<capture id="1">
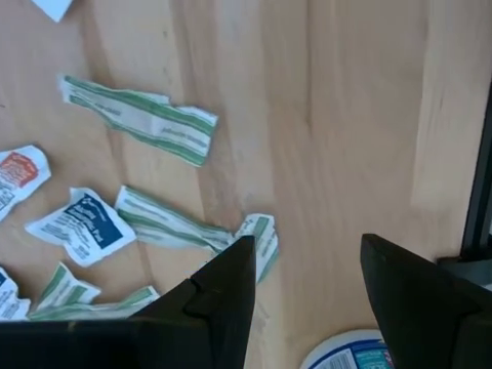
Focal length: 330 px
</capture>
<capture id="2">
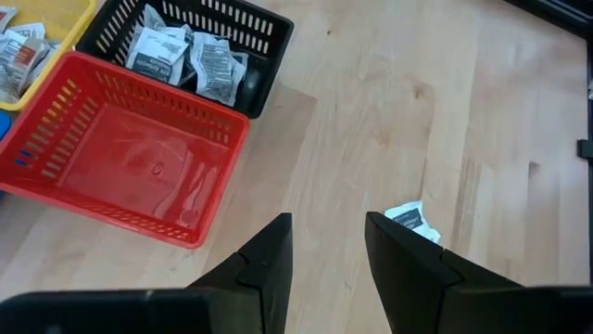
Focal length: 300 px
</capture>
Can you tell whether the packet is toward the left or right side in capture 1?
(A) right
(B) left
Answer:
B
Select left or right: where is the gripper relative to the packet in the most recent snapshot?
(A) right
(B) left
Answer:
A
